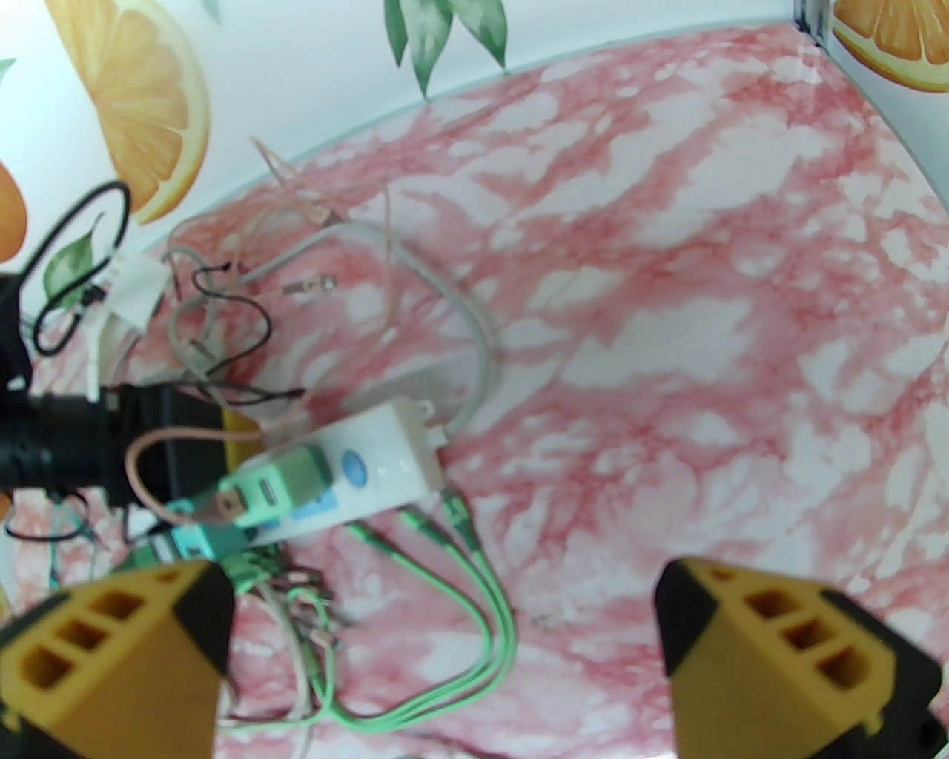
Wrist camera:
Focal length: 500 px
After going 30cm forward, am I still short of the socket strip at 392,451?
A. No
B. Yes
A. No
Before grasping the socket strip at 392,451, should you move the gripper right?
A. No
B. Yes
A. No
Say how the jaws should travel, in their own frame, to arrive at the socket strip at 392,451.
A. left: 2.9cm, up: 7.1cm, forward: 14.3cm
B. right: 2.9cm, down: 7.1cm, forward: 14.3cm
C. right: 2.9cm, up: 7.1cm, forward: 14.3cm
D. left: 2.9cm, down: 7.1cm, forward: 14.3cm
D. left: 2.9cm, down: 7.1cm, forward: 14.3cm
